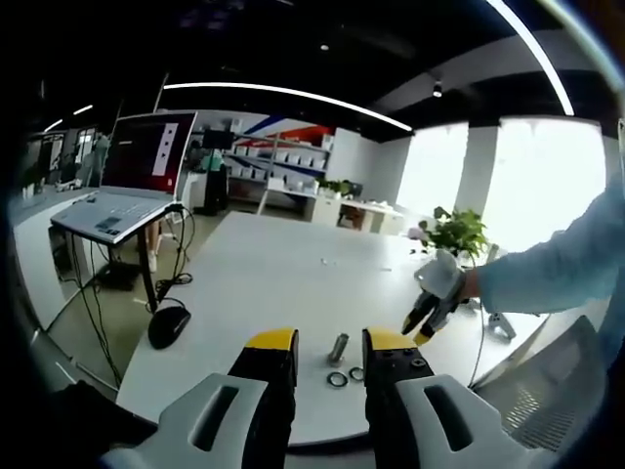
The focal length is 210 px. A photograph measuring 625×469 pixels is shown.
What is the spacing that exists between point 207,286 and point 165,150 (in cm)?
38.8

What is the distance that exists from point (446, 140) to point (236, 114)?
215.24 inches

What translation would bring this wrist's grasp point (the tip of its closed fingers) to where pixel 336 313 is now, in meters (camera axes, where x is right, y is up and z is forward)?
(0.032, -0.131, 0.354)

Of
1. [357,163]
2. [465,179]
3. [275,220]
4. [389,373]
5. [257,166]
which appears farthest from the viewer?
[357,163]

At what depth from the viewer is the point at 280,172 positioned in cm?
557.4

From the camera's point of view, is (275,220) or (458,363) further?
(275,220)

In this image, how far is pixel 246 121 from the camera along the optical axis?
498.3cm

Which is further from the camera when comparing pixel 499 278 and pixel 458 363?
pixel 458 363

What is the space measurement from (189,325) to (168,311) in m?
0.052

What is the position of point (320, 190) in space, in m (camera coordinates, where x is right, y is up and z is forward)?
(-0.061, 0.874, 3.705)

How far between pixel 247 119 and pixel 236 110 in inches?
17.55

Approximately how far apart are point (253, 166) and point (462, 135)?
520.3 cm

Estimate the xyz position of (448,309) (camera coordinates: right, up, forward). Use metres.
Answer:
(0.226, -0.129, 0.310)

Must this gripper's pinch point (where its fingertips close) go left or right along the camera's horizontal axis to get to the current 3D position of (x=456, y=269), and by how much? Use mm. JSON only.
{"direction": "right", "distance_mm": 221}

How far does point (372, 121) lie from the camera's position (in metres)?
5.266

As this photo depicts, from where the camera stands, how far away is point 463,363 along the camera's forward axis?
0.333 meters

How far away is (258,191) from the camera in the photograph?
17.432ft

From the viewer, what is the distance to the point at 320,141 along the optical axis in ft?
18.437

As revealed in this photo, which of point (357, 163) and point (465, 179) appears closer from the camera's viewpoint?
point (465, 179)

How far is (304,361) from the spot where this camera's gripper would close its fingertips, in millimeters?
257

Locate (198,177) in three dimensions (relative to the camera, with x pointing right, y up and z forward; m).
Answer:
(-2.451, 1.186, 3.383)

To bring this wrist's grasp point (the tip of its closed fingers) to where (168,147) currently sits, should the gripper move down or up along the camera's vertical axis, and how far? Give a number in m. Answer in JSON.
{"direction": "up", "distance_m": 0.298}

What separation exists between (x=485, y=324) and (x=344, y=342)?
1.857 ft

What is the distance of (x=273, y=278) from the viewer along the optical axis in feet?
1.882

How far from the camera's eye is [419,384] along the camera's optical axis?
0.054 metres

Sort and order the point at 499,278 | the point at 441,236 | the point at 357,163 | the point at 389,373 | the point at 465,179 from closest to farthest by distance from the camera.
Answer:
the point at 389,373
the point at 499,278
the point at 441,236
the point at 465,179
the point at 357,163

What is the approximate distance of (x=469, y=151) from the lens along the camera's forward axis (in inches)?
107.87
